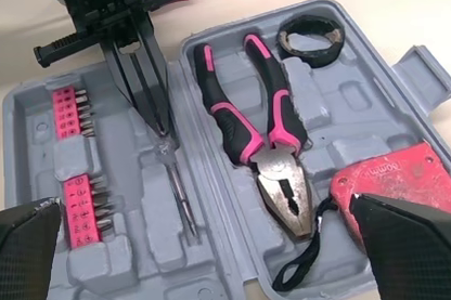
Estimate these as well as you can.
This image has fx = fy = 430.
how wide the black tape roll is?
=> 4.3 centimetres.
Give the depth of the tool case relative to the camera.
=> 22.1 centimetres.
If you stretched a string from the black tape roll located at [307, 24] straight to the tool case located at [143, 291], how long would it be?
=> 21.3 centimetres.
